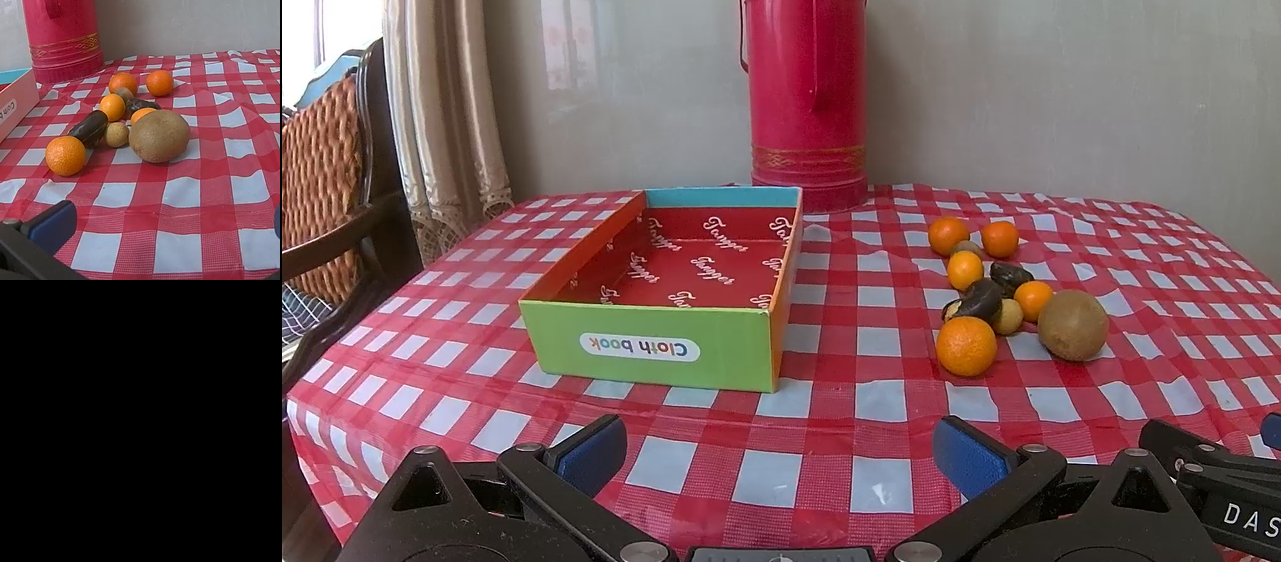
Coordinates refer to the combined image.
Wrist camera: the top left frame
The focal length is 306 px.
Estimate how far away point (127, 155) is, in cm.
30.3
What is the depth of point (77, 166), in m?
0.269
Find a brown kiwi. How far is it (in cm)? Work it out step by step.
Location: (158, 136)
Edges: (128, 133), (189, 140)
Size in the image = √((189 - 128)² + (140 - 133)²) = 61 px
True size ≈ 5.7 cm
Depth = focal length × true size / size in the image = 306 × 5.7 / 61 = 28.6 cm
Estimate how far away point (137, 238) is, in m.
0.201
